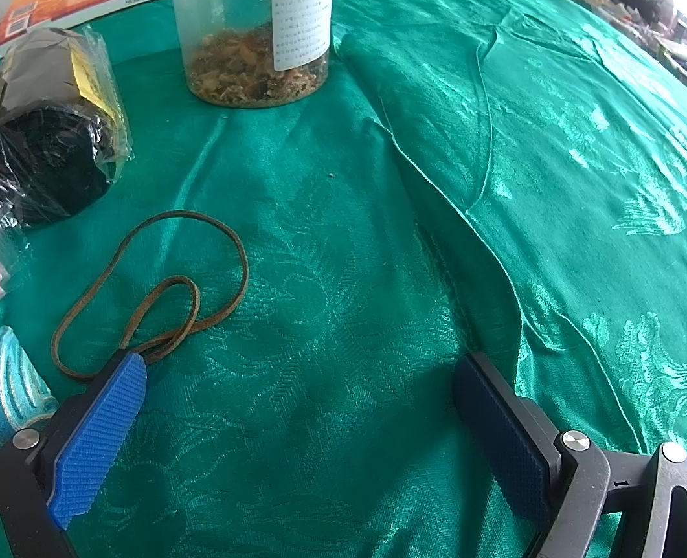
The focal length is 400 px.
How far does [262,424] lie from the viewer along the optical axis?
10.6 centimetres

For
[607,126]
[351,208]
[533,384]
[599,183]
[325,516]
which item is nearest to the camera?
[325,516]

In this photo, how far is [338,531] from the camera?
0.301ft

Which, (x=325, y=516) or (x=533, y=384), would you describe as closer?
(x=325, y=516)

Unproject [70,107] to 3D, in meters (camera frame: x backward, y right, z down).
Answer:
(-0.105, -0.093, -0.058)

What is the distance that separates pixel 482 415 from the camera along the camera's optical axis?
0.097 metres

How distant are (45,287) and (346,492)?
12.7cm

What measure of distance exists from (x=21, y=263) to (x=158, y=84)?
0.437 ft

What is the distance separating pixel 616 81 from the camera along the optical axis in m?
0.254

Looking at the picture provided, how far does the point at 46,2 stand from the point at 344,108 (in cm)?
36.1

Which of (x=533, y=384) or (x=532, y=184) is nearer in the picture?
(x=533, y=384)

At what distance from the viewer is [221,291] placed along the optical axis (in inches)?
5.01

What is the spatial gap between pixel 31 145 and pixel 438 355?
0.514 feet

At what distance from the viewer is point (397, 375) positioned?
0.384ft

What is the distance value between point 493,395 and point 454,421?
0.86 inches

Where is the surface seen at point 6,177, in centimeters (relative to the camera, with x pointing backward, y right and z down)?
(-10.3, -12.1, -3.5)

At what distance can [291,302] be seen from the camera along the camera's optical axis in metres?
0.127

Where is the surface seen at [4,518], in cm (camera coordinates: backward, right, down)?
(-4.0, -5.5, 4.3)

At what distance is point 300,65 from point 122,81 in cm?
11.7

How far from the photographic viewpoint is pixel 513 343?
11.7 centimetres

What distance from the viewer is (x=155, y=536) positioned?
0.084 m

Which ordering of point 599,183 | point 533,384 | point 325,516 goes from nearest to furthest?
point 325,516 < point 533,384 < point 599,183

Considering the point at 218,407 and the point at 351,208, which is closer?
the point at 218,407
